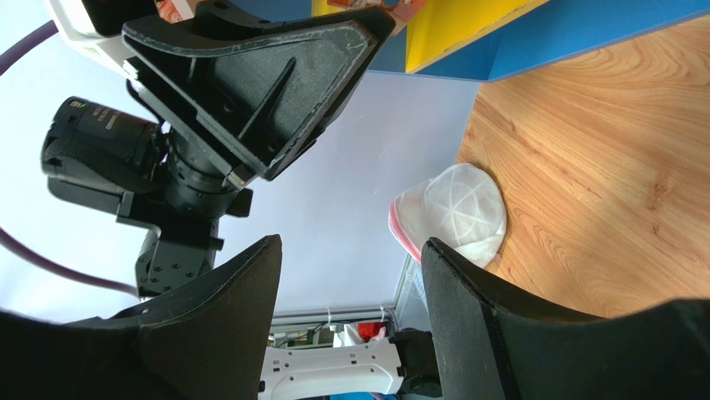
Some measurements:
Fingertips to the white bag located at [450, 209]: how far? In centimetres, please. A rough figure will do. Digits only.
44
